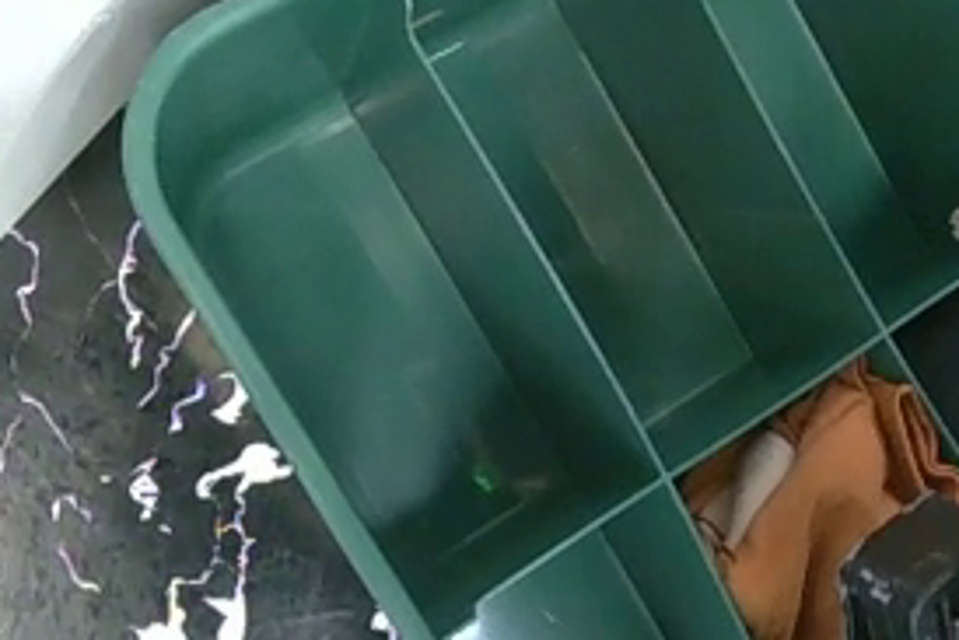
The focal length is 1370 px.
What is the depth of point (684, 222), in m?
0.346
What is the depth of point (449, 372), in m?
0.331
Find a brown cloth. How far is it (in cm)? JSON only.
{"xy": [866, 449], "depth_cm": 29.8}
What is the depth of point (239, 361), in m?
0.232
